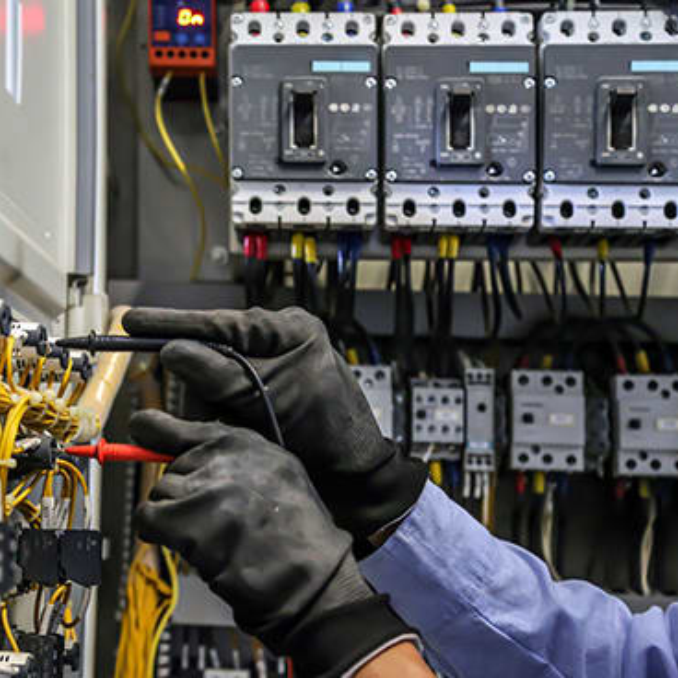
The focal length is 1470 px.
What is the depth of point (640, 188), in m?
1.228
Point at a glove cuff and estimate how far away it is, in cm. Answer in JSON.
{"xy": [374, 496], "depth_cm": 93.4}
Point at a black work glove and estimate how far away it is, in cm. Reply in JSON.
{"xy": [297, 404], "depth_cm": 86.6}
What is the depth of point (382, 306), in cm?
139.3
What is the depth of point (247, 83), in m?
1.243
